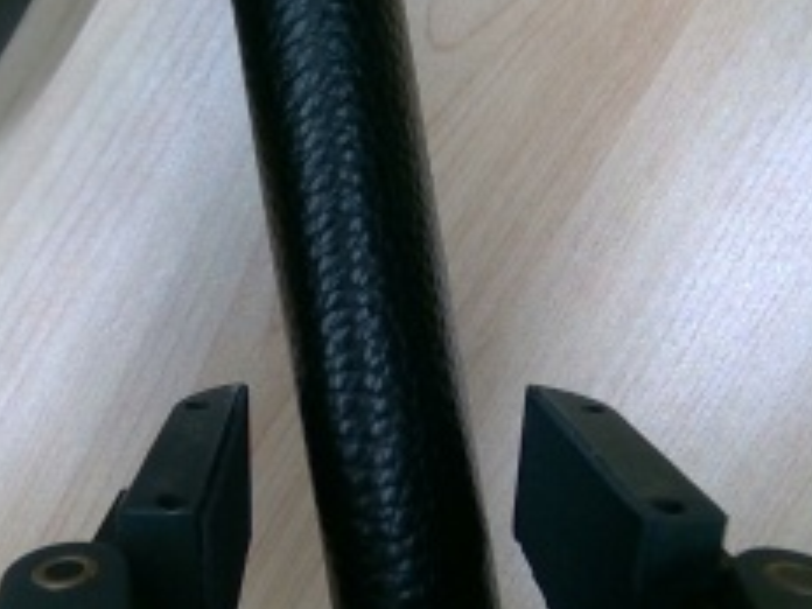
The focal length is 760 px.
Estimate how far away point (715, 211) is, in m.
0.173
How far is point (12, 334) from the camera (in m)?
0.192
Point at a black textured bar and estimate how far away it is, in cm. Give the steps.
Pixel: (327, 68)
Opposite edges: (302, 413), (458, 388)
Span in the image = √((458 − 302)² + (413 − 388)²) = 158 px
Physical span ≈ 1.8 cm
Distance from the camera = focal length × physical span ÷ span in the image = 760 × 1.8 ÷ 158 = 8.7 cm
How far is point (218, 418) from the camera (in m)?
0.096
